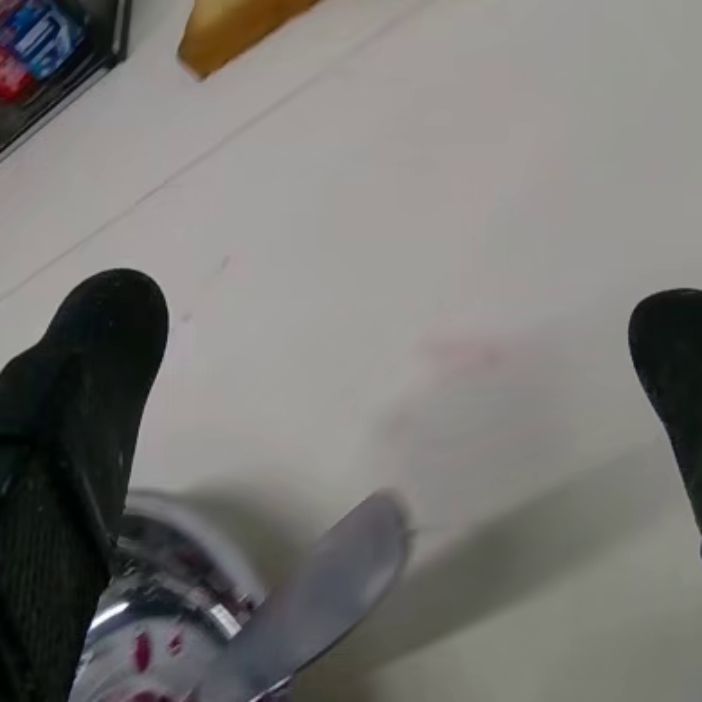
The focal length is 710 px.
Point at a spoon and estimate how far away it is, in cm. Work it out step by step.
Pixel: (290, 643)
Opposite edges: (277, 587), (334, 645)
Apparent span = sqrt((334 - 277)**2 + (645 - 587)**2) = 81 px
Real span ~ 1.5 cm
Distance from the camera = focal length * real span / apparent span = 710 * 1.5 / 81 = 13.1 cm
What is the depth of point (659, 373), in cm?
9.6
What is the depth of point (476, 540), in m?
0.142
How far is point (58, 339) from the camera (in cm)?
8.2
